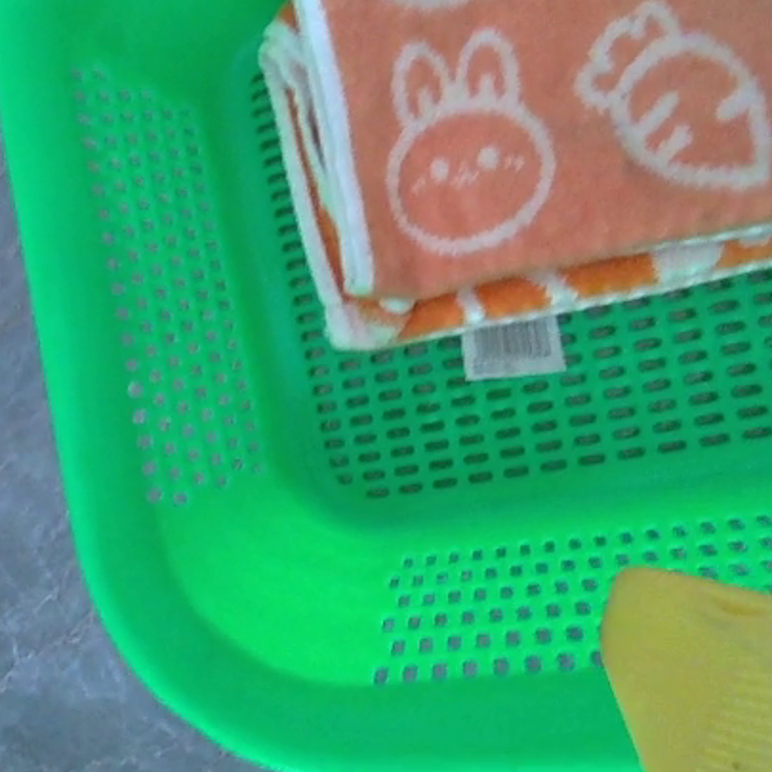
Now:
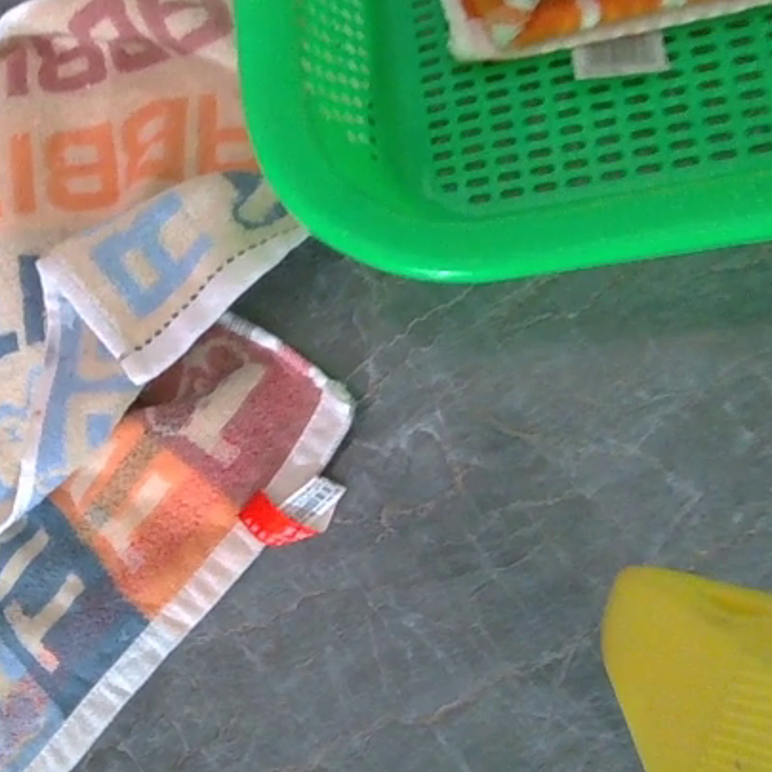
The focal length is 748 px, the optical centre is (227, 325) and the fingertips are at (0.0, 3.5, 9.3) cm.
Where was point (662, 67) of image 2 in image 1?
[559, 361]
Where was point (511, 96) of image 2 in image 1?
[401, 379]
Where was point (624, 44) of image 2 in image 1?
[516, 332]
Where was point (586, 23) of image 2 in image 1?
[470, 319]
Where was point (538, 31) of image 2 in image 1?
[419, 328]
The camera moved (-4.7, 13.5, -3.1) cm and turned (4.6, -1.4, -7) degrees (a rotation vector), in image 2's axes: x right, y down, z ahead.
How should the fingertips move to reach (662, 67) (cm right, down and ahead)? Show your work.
In image 1: (559, 361)
Lens distortion: small
Corrected for the turn = (559, 361) rotated by (-4.6, 1.4, 7) degrees = (574, 464)
Shift in y = 464 - 67 = 397 px
Pixels from centre = 464 - 325 = 139 px
Depth = (focal length × move down - pixels from centre × move ahead) / shift = (748 × 13.5 - 139 × (-3.1)) / 397 = (10098 - (-430.9)) / 397 = 10528.9 / 397 = 26.5 cm
Right of the camera ≈ 15.7 cm
Down from the camera ≈ -9.2 cm
From the fingertips = (right, down, depth) - fingertips = (15.7, -9.2, 26.5) - (0.0, 3.5, 9.3) = (15.7, -12.7, 17.2) cm
Between the fingers? no
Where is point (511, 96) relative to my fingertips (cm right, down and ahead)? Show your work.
In image 1: (401, 379)
Lens distortion: small
Corrected for the turn = (401, 379) rotated by (-4.6, 1.4, 7) degrees = (411, 463)
Shift in y = 463 - 96 = 367 px
Pixels from centre = 463 - 325 = 138 px
Depth = (focal length × move down - pixels from centre × move ahead) / shift = (748 × 13.5 - 138 × (-3.1)) / 367 = (10098 - (-427.8)) / 367 = 10525.8 / 367 = 28.7 cm
Right of the camera = (x - centre x) × depth / focal length = (511 - 227) × 28.7 / 748 = 10.9 cm
Down from the camera = (y - centre y) × depth / focal length = (96 - 325) × 28.7 / 748 = -8.8 cm
From the fingertips = (right, down, depth) - fingertips = (10.9, -8.8, 28.7) - (0.0, 3.5, 9.3) = (10.9, -12.3, 19.4) cm
Between the fingers? no
